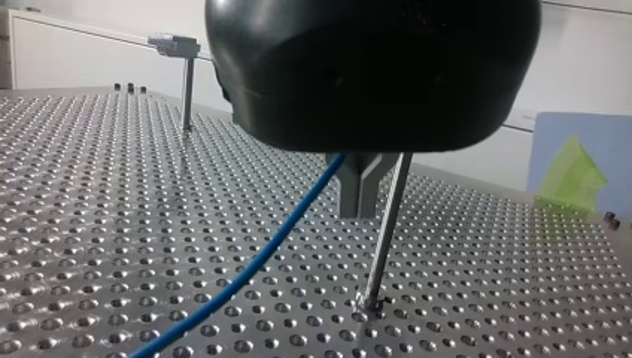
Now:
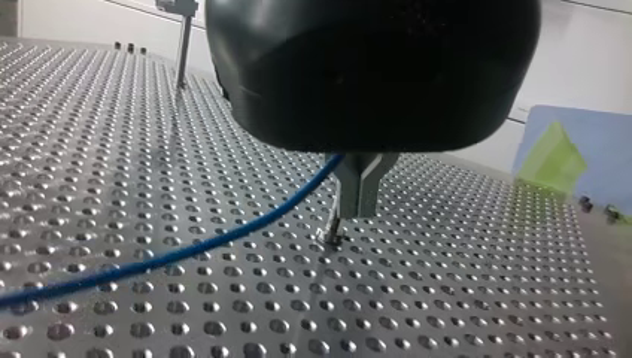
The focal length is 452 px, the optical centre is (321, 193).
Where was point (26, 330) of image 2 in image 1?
out of view
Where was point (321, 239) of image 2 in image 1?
[361, 304]
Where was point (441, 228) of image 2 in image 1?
[478, 271]
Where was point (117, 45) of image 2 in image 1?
[116, 87]
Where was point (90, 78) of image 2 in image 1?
[95, 129]
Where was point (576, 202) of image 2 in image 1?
[601, 218]
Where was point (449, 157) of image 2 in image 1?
[465, 179]
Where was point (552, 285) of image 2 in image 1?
[604, 328]
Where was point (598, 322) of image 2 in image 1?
out of view
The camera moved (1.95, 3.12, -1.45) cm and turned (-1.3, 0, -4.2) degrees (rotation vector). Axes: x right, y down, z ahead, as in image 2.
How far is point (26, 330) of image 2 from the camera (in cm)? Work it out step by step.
Match in image 1: out of view, so can't triangulate
Depth by eye: about 16.4 cm
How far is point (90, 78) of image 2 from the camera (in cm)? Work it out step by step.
Match in image 1: (95, 129)
Lens distortion: small
Without the rotation = (95, 129) rotated by (1.3, 0, 4.2) degrees = (100, 102)
Disparity in y = 102 - 78 = 24 px
Pixels from centre = 102 - 193 = -91 px
Depth = (focal length * move down - pixels from centre * move ahead) / disparity = (452 * 3.12 - (-91) * (-1.45)) / 24 = (1410.24 - 131.95) / 24 = 1278.29 / 24 = 53.3 cm
